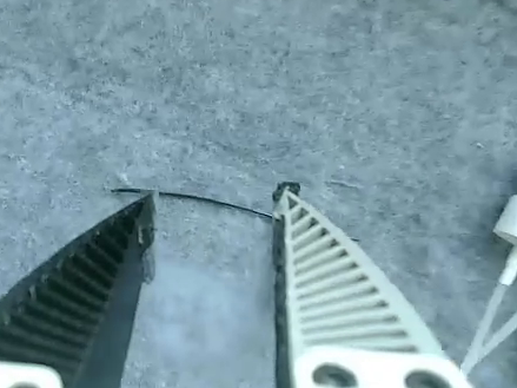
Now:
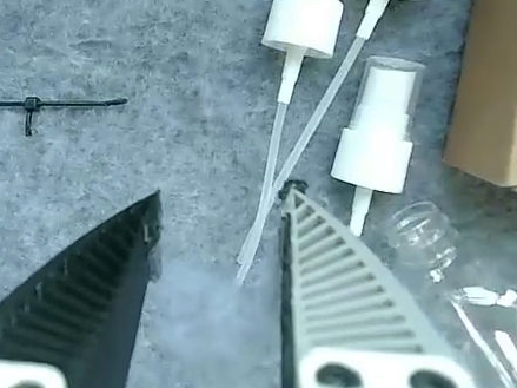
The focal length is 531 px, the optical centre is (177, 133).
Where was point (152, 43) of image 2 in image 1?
[392, 199]
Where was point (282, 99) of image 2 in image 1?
[503, 282]
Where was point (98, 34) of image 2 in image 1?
[349, 180]
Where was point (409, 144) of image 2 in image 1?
out of view
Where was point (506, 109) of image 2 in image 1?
out of view
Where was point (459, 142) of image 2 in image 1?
out of view
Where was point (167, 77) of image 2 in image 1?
[396, 229]
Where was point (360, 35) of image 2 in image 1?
out of view
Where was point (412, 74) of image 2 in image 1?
out of view
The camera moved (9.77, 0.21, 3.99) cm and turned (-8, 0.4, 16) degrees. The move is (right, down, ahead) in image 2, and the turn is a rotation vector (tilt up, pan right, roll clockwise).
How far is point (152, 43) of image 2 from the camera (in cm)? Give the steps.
Match in image 1: (392, 199)
Lens distortion: small
Corrected for the turn = (392, 199) rotated by (8, -0.4, -16) degrees = (387, 64)
Disparity in x = 387 - 152 = 235 px
Pixels from centre = 387 - 177 = 210 px
Depth = (focal length × move right - pixels from centre × move ahead) / disparity = (531 × 9.77 - 210 × 3.99) / 235 = (5187.87 - 837.9) / 235 = 4349.97 / 235 = 18.5 cm
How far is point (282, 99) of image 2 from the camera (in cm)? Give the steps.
Match in image 1: (503, 282)
Lens distortion: small
Corrected for the turn = (503, 282) rotated by (8, -0.4, -16) degrees = (510, 113)
Disparity in x = 510 - 282 = 228 px
Pixels from centre = 510 - 177 = 333 px
Depth = (focal length × move right - pixels from centre × move ahead) / disparity = (531 × 9.77 - 333 × 3.99) / 228 = (5187.87 - 1328.67) / 228 = 3859.2 / 228 = 16.9 cm
